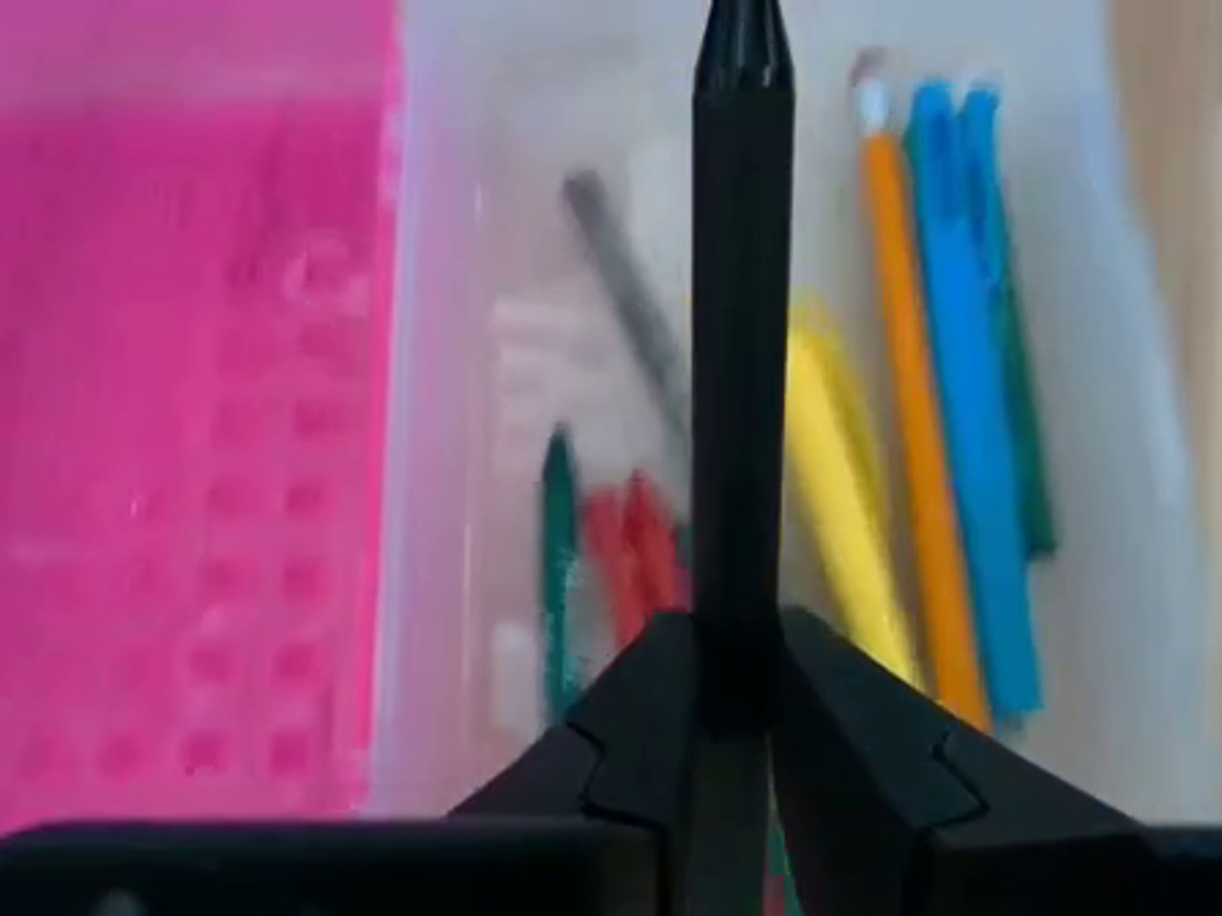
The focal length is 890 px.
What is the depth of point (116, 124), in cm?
20.4
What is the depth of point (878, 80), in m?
0.200
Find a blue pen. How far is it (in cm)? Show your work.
Location: (966, 351)
Edge pixels: (925, 87), (1022, 713)
Size in pixels = sqrt((1022 - 925)^2 + (713 - 87)^2) = 633 px
Physical size: about 13.0 cm
Distance from the camera = focal length * physical size / size in pixels = 890 * 13.0 / 633 = 18.3 cm
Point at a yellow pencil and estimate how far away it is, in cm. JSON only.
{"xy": [947, 616], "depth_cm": 16.3}
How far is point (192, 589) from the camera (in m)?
0.180
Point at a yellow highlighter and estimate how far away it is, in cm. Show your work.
Location: (826, 408)
Edge pixels: (804, 509), (879, 491)
Size in pixels = sqrt((879 - 804)^2 + (509 - 491)^2) = 77 px
Physical size: about 1.5 cm
Distance from the camera = focal length * physical size / size in pixels = 890 * 1.5 / 77 = 17.3 cm
